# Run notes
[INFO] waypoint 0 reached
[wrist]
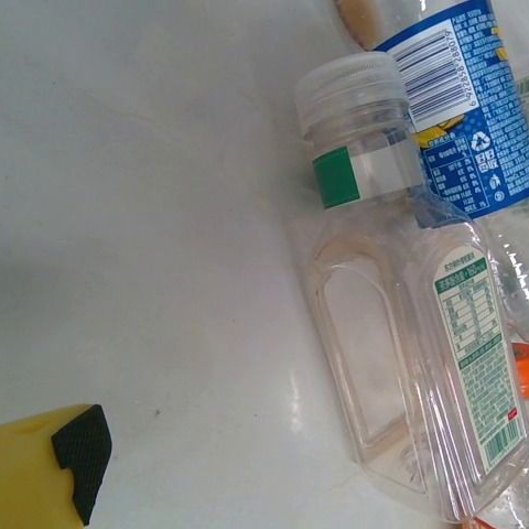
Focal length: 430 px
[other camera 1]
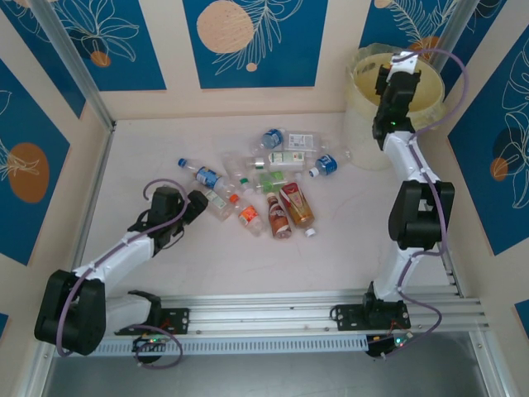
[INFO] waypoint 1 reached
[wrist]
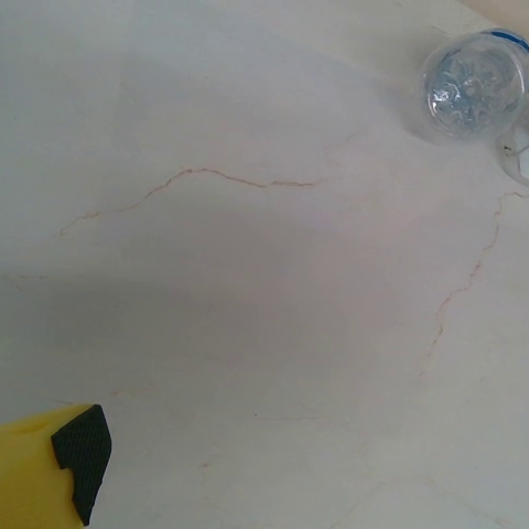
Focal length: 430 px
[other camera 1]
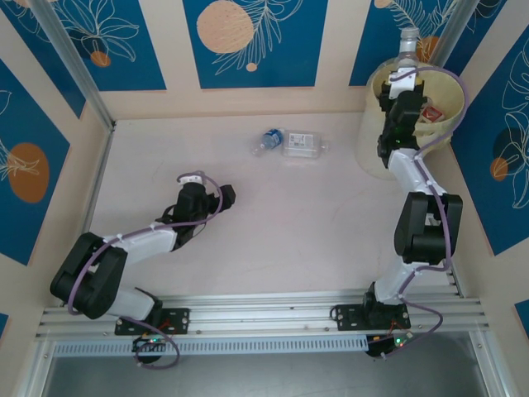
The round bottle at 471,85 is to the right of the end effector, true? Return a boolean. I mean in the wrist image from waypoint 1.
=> True
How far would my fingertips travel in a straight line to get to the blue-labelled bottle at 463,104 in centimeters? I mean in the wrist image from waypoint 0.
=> Approximately 12.7 cm.
